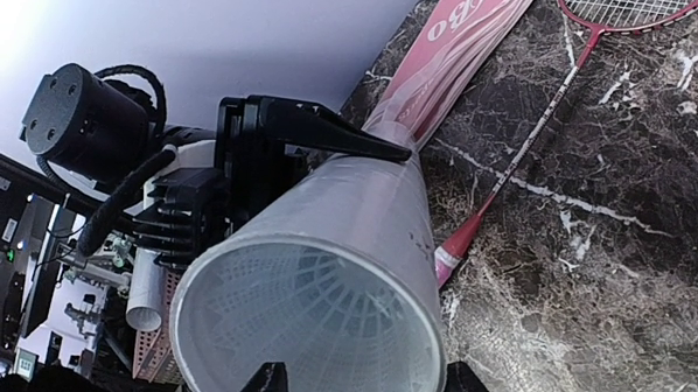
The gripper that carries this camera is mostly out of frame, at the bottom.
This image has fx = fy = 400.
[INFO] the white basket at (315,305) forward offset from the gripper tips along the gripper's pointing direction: 38 mm
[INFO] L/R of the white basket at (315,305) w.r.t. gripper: left
